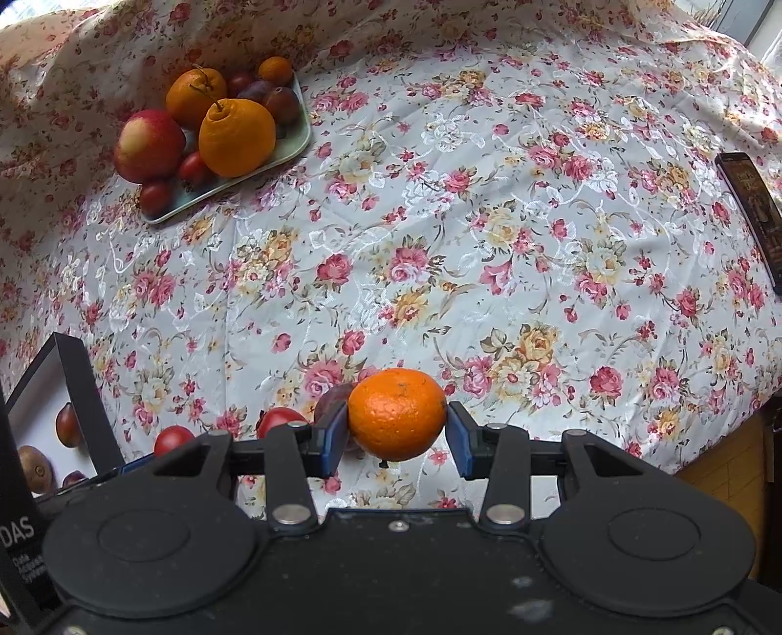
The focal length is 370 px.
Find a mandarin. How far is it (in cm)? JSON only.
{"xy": [397, 414], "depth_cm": 12.1}
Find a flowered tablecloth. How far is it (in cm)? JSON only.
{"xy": [440, 244], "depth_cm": 25.3}
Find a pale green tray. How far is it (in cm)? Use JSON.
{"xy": [293, 142], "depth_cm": 28.3}
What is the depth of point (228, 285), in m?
0.258
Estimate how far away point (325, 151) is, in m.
0.280
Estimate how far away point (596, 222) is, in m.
0.248
